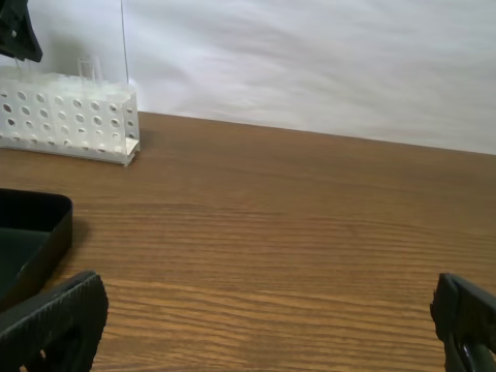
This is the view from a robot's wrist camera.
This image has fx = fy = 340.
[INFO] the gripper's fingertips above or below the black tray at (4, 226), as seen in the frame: below
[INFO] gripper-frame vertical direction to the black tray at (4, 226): down
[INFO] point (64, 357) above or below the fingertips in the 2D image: below
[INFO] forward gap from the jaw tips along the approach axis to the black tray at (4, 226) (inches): 8
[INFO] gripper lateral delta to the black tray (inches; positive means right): -10
